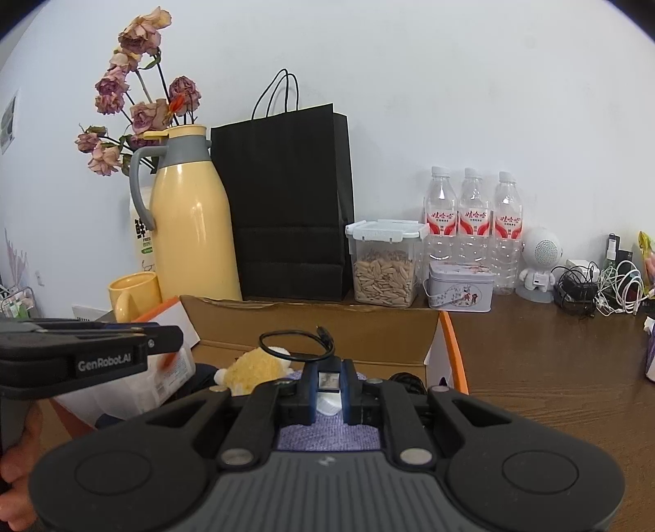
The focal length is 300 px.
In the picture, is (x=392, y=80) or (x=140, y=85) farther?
(x=140, y=85)

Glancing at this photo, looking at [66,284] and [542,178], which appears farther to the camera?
[66,284]

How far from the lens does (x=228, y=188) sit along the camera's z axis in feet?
1.704

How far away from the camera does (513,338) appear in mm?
360

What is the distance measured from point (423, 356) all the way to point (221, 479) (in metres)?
0.296

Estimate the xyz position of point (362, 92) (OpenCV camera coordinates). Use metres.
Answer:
(0.065, -0.383, 0.480)

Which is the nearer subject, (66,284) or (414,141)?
(414,141)

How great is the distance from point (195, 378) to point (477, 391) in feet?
0.906

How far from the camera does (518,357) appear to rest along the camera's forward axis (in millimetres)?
317

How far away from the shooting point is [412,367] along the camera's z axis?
1.041 ft

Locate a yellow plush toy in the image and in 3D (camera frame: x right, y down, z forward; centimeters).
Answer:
(254,368), at (-5.5, 5.4, 21.7)

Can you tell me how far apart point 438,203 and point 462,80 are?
255 mm

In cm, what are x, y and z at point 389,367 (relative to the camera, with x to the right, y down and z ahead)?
(6.6, 7.8, 32.2)

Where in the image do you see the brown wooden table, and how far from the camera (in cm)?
(553, 368), 28.4 cm

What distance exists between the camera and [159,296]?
1.501 feet

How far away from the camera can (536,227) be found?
46.5cm

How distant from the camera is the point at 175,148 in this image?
1.235 ft

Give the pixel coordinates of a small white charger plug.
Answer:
[328,403]

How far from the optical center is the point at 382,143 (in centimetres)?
51.0

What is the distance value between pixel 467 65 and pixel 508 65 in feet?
0.289
